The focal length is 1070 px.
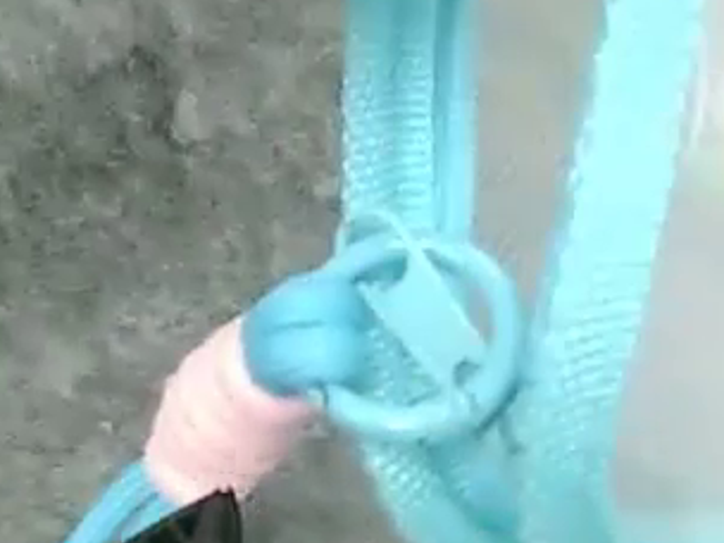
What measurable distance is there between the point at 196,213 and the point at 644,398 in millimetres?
95

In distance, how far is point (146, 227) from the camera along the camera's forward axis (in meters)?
0.192

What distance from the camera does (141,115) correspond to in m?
0.195

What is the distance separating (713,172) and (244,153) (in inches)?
3.79

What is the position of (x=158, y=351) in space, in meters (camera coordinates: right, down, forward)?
(-0.036, 0.014, 0.190)

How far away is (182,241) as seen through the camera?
19.3 centimetres

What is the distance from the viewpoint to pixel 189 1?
200mm

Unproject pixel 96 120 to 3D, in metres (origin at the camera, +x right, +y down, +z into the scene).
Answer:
(-0.047, -0.027, 0.192)

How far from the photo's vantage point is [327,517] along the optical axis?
7.61 inches

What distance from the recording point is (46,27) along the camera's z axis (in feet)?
0.631

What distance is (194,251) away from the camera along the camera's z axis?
194 millimetres

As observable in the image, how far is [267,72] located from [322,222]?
0.096ft

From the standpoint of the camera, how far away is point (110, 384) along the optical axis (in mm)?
187

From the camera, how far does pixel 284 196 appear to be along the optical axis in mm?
199

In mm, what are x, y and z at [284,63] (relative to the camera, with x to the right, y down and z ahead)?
(-14, -38, 203)
